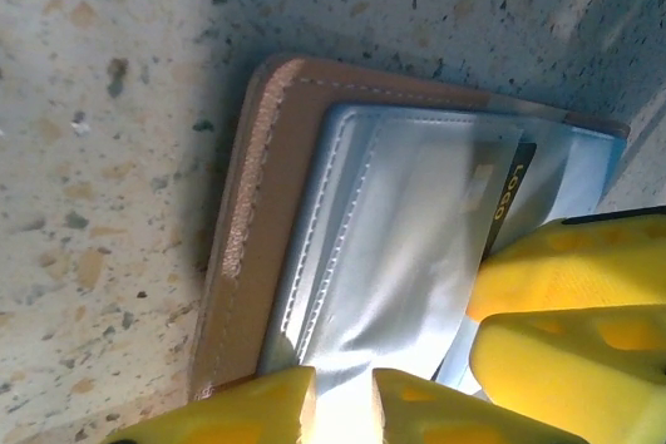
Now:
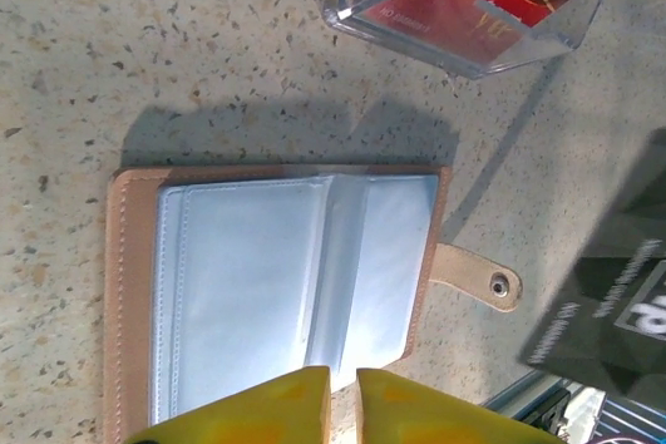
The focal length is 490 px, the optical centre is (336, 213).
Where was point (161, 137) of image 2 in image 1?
[339, 12]
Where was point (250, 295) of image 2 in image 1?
[409, 303]
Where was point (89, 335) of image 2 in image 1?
[164, 369]
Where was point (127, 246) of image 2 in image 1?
[260, 223]
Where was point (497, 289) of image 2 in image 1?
hidden
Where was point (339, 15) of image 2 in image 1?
out of view
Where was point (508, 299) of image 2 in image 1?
out of view
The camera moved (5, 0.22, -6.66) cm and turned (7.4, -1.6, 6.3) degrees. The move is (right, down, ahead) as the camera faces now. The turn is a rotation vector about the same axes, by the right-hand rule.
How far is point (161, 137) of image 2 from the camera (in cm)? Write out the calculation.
Match in image 1: (339, 12)
Lens distortion: small
Corrected for the turn = (339, 12) rotated by (-7.4, 1.6, -6.3) degrees = (335, 83)
Disparity in x = 335 - 161 = 174 px
Pixels from centre = 335 - 336 = -1 px
Depth = (focal length * move right - pixels from centre * move ahead) / disparity = (490 * 5 - (-1) * (-6.66)) / 174 = (2450 - 6.66) / 174 = 2443.34 / 174 = 14.0 cm
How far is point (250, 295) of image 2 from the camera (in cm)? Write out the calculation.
Match in image 1: (409, 303)
Lens distortion: small
Corrected for the turn = (409, 303) rotated by (-7.4, 1.6, -6.3) degrees = (439, 361)
Disparity in x = 439 - 250 = 189 px
Pixels from centre = 439 - 336 = 103 px
Depth = (focal length * move right - pixels from centre * move ahead) / disparity = (490 * 5 - 103 * (-6.66)) / 189 = (2450 - (-685.98)) / 189 = 3135.98 / 189 = 16.6 cm
